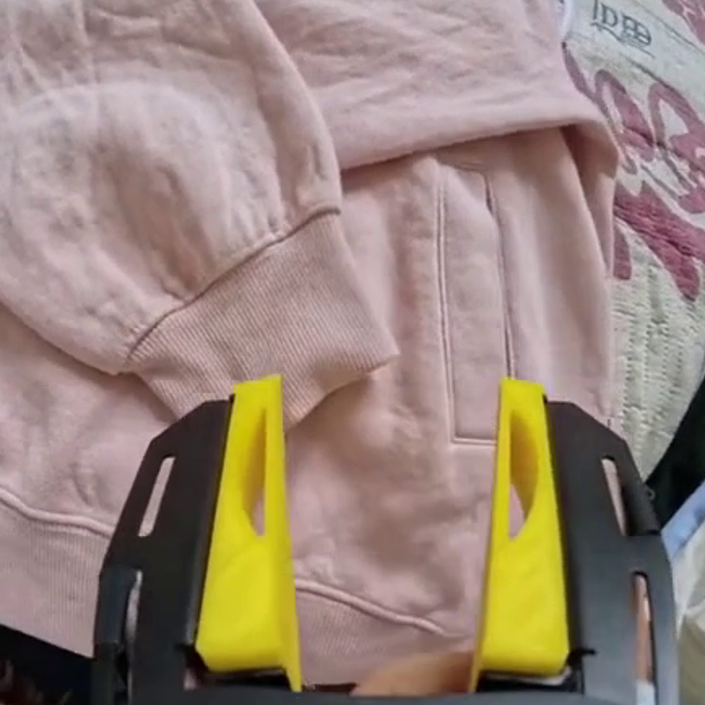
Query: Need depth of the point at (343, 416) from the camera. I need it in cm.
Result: From the viewpoint of this photo, the point at (343, 416) is 30.4 cm away.
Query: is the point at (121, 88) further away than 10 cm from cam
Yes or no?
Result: yes
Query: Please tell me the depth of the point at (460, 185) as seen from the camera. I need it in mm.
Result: The point at (460, 185) is at a depth of 335 mm.
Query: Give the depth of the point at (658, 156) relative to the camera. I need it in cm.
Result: The distance from the camera to the point at (658, 156) is 44.2 cm.
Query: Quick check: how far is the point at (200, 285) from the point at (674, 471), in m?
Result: The actual distance between the point at (200, 285) and the point at (674, 471) is close to 0.429 m.
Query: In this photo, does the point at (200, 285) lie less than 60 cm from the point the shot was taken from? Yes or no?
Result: yes
